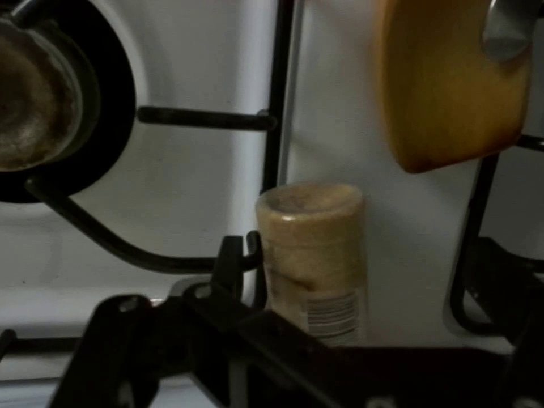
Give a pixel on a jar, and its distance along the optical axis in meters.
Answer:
(312,250), 0.153 meters

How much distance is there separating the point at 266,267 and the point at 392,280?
0.272ft

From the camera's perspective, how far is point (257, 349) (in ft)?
0.281

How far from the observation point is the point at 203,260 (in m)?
0.167

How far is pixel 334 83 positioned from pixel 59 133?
117 mm

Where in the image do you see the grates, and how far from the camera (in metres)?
[204, 118], 0.148 metres

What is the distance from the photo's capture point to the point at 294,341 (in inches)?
3.47

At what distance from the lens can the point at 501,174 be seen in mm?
234

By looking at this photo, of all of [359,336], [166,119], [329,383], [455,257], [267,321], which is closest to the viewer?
[329,383]

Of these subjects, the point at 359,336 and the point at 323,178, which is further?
the point at 323,178

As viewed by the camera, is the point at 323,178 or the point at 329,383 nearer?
the point at 329,383

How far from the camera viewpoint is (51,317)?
20.3cm

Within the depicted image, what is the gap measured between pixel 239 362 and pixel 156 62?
0.462 ft

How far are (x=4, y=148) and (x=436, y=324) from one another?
0.229 m

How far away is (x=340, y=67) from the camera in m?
0.176

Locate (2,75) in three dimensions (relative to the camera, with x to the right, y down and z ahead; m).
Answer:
(-0.104, -0.050, 0.162)

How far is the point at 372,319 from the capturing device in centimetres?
22.4

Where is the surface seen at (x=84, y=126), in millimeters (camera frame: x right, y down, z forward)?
(-82, -34, 184)

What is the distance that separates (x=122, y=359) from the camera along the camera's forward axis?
0.088 meters
